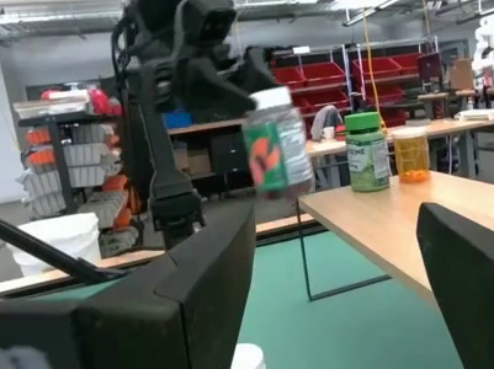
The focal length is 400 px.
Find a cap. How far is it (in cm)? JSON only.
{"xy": [272, 97], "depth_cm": 41.0}
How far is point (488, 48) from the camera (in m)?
3.275
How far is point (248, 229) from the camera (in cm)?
9.2
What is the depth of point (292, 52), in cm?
472.6
